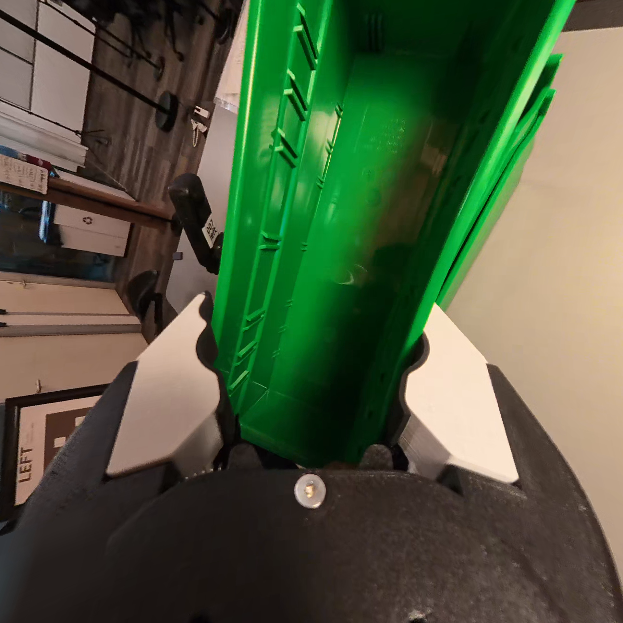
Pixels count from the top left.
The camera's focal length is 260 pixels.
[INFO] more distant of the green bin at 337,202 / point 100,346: point 100,346
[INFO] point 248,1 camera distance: 52 cm
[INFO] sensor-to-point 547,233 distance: 23 cm
